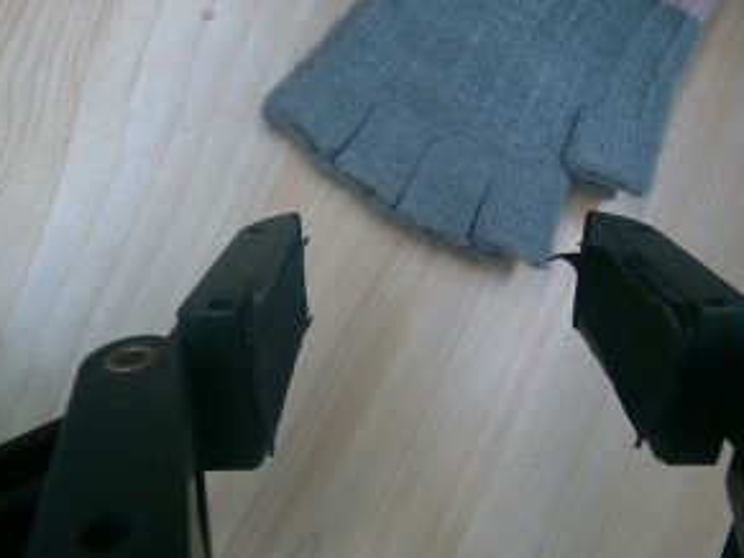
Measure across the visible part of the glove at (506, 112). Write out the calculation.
Real span ≈ 13.6 cm
Opposite edges: (264, 112), (668, 112)
Span in pixels = 668 - 264 = 404 px
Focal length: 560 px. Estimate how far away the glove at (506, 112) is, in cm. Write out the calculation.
Depth = focal length × real span / span in pixels = 560 × 13.6 / 404 = 18.9 cm
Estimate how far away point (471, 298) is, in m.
0.185
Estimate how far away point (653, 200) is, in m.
0.198
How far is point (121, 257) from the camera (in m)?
0.172
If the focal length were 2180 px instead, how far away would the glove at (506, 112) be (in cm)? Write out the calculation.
Depth = focal length × real span / span in pixels = 2180 × 13.6 / 404 = 73.4 cm
